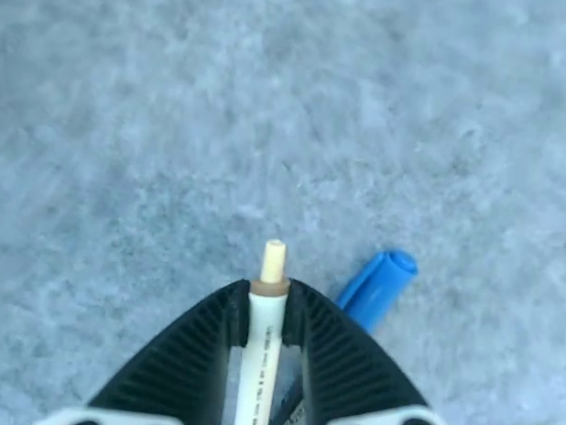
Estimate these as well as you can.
(1) I want the one farther from the camera, point [82, 354] or the cream pen near [260, 342].
Solution: point [82, 354]
(2) Straight-line distance, the cream pen near [260, 342] to point [82, 354]?
Solution: 0.073 m
(3) What's nearer the camera in this picture, point [258, 136] or point [354, 357]?
Solution: point [354, 357]
(4) For this photo, is point [471, 195] or point [206, 55] closer to the camera?
Solution: point [206, 55]
(5) is the camera less than 0.09 m away from point [255, 179]
(yes/no)
Solution: no
